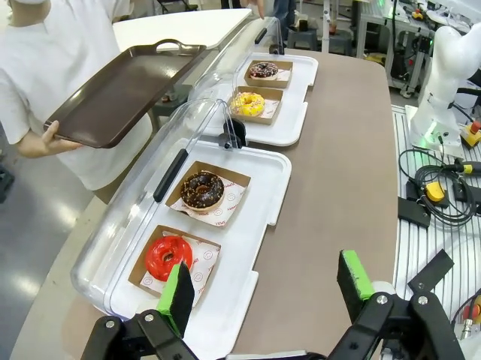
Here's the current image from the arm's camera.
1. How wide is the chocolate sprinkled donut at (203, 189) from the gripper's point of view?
about 3.6 in
